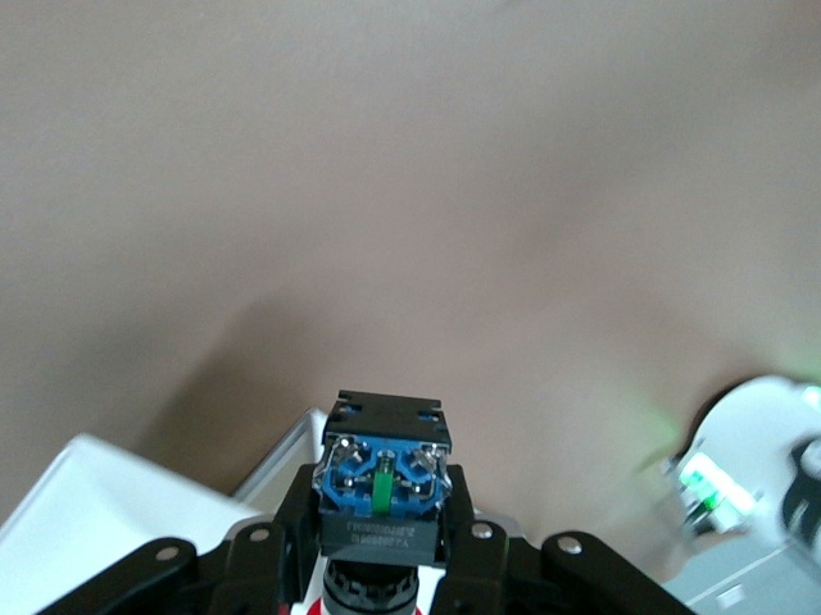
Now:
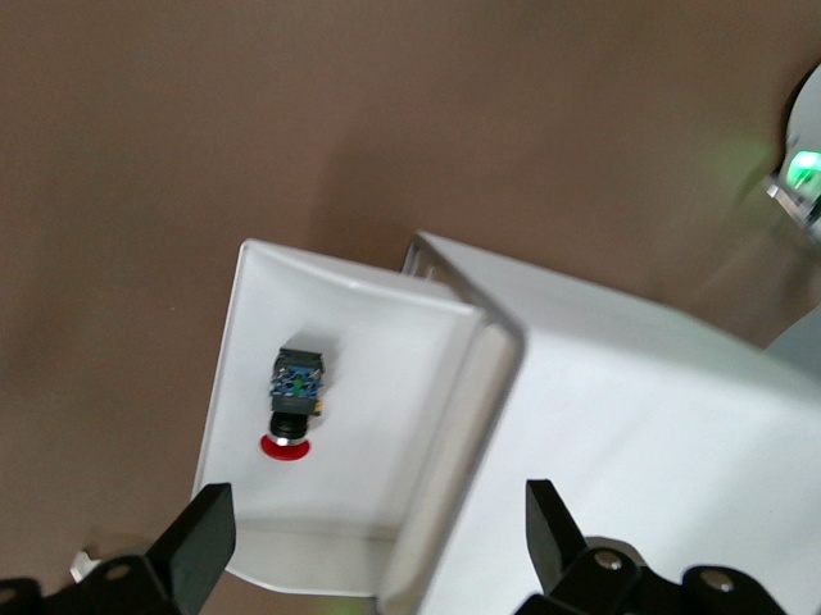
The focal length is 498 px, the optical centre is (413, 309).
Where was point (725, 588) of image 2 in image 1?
on the gripper
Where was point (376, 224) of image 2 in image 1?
[275, 384]
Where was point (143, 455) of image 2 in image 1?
out of view
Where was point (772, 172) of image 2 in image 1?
[674, 457]
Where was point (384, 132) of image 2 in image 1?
[321, 300]
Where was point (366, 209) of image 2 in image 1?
[270, 366]
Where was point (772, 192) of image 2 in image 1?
[668, 472]
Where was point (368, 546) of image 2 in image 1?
out of view
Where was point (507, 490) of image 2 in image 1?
out of view
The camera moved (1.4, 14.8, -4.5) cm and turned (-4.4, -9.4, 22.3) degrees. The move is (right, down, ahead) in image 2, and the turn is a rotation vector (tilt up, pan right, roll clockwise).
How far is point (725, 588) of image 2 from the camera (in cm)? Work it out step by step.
In image 1: it moves with the camera, so can't triangulate
Depth ≈ 9.2 cm
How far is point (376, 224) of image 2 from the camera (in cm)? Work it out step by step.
In image 1: (275, 384)
Lens distortion: small
With the camera's turn undone = (275, 384) rotated by (4.4, 9.4, -22.3) degrees = (389, 374)
Disparity in y = 374 - 224 = 150 px
Pixels from centre = 374 - 309 = 65 px
Depth = (focal length × move down - pixels from centre × move ahead) / disparity = (498 × 14.8 - 65 × (-4.5)) / 150 = (7370.4 - (-292.5)) / 150 = 7662.9 / 150 = 51.1 cm
